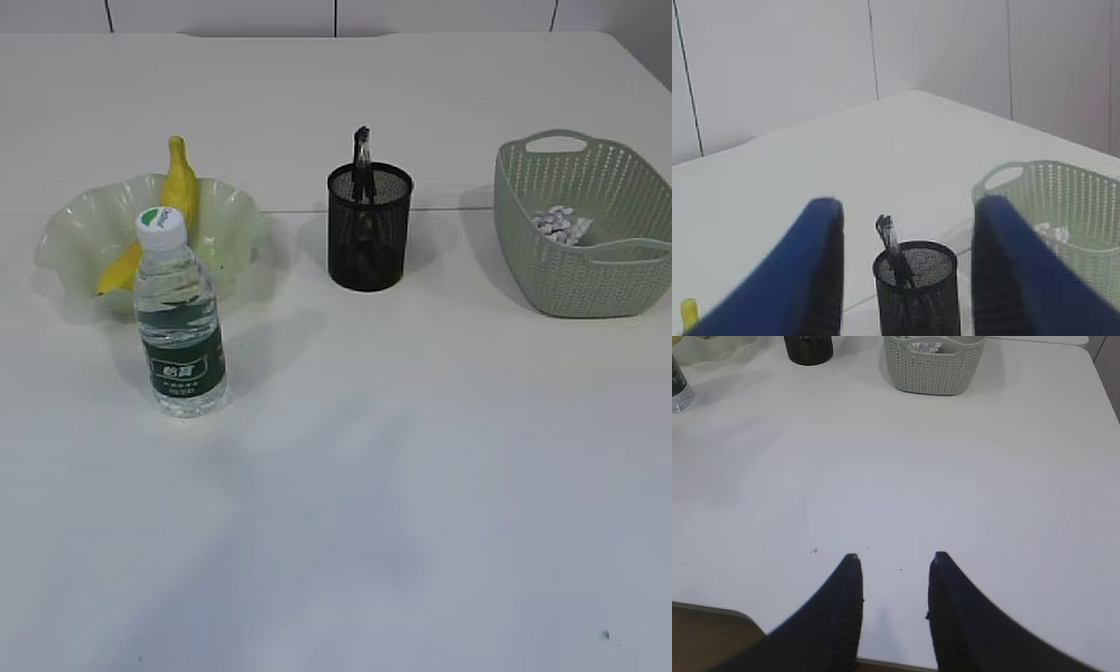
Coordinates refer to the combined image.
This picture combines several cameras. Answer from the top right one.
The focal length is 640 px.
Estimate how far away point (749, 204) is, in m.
1.004
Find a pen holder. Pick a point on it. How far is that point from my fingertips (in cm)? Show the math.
Where the fingertips would meet: at (907, 244), depth ≈ 12.0 cm
Pen holder: at (917, 311), depth ≈ 59.7 cm
Ahead = object depth − fingertip depth = 59.7 − 12.0 = 47.7 cm
Right of the fingertips ≈ 1.9 cm
Down from the fingertips ≈ 18.8 cm
Total distance = √(ahead² + right² + down²) = √(47.7² + 1.9² + 18.8²) = 51.3 cm
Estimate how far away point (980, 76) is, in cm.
162.8
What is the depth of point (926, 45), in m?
1.496
